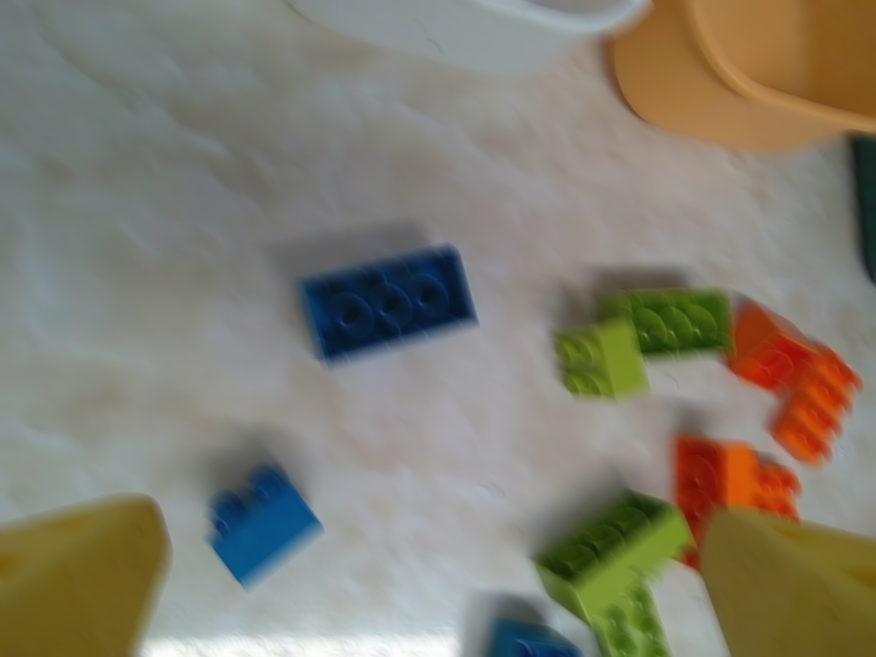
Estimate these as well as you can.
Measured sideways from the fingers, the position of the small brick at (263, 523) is six centimetres to the left.
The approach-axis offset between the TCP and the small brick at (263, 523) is six centimetres.
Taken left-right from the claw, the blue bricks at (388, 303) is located two centimetres to the left.
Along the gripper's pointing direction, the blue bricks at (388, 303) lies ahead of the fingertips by thirteen centimetres.
